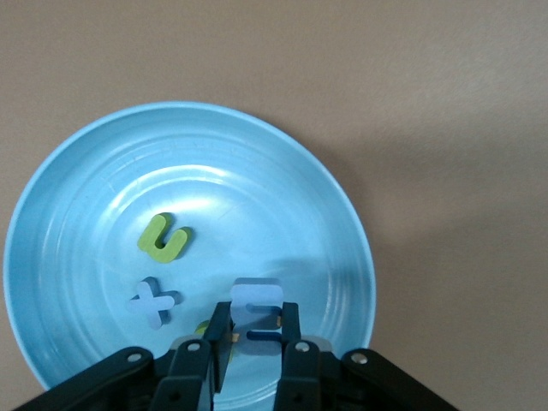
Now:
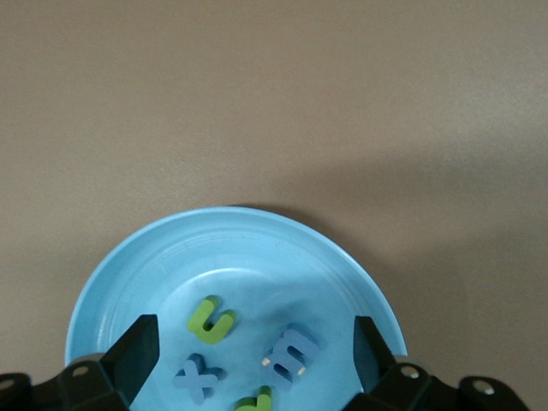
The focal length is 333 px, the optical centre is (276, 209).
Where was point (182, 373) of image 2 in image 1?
[137, 297]
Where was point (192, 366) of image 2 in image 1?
[146, 288]
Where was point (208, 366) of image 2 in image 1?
[164, 289]
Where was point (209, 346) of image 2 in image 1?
[163, 266]
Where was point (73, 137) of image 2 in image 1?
out of view
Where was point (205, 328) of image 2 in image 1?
[158, 246]
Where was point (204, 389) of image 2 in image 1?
[160, 312]
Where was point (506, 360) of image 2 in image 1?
[478, 269]
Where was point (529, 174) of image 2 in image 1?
[505, 65]
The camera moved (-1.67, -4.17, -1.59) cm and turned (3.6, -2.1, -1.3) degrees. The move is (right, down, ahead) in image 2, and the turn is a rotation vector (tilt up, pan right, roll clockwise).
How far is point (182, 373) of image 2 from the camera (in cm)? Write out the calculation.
Match in image 1: (137, 297)
Lens distortion: small
Without the rotation = (137, 297) rotated by (-3.6, 2.1, 1.3) degrees = (147, 315)
Parallax in y = 315 - 373 = -58 px
Pixels from centre = 315 - 209 = 106 px
Depth = (focal length × move down - pixels from centre × move ahead) / parallax = (333 × (-4.17) - 106 × (-1.59)) / (-58) = (-1388.61 - (-168.54)) / (-58) = -1220.07 / (-58) = 21.0 cm
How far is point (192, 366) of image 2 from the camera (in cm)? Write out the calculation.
Match in image 1: (146, 288)
Lens distortion: small
Without the rotation = (146, 288) rotated by (-3.6, 2.1, 1.3) degrees = (156, 306)
Parallax in y = 306 - 366 = -60 px
Pixels from centre = 306 - 209 = 97 px
Depth = (focal length × move down - pixels from centre × move ahead) / parallax = (333 × (-4.17) - 97 × (-1.59)) / (-60) = (-1388.61 - (-154.23)) / (-60) = -1234.38 / (-60) = 20.6 cm
